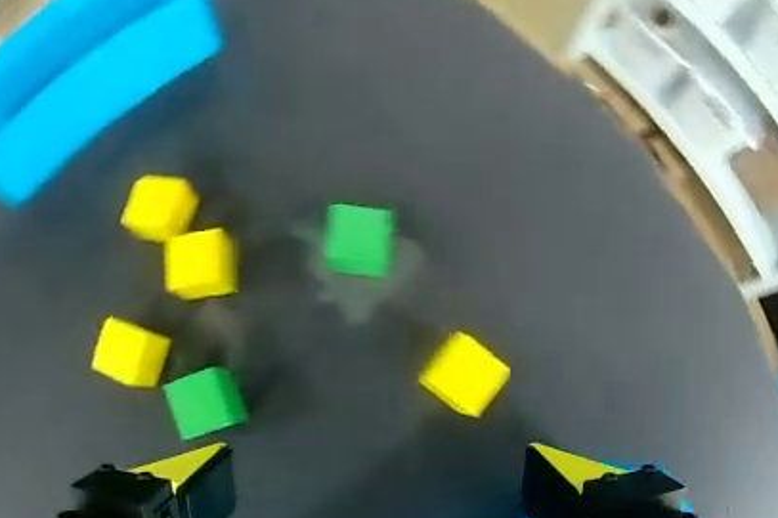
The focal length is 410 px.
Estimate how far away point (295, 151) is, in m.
0.24
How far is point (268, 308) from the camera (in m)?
0.22
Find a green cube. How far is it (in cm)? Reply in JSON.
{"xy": [203, 400], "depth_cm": 17.9}
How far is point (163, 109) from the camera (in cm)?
24.2
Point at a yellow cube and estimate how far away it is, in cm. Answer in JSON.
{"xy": [463, 375], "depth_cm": 19.0}
